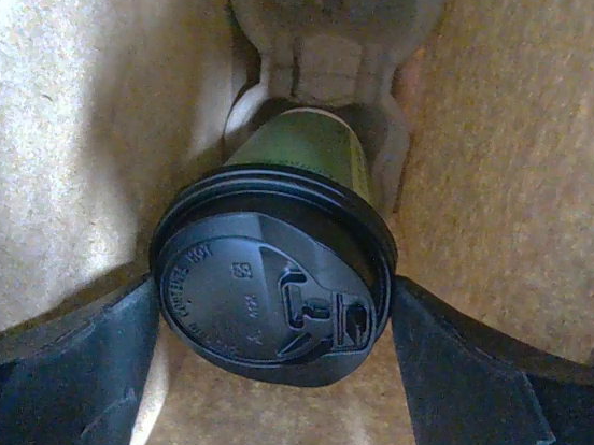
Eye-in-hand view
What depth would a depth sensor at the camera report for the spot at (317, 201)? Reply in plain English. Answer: 12.8 centimetres from the camera.
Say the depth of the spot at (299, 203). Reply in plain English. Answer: 12.7 centimetres, roughly.
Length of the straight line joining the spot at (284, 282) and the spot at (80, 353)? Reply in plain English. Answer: About 5.4 centimetres.
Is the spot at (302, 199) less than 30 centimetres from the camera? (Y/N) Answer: Y
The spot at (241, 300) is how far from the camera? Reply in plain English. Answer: Around 12.3 centimetres.
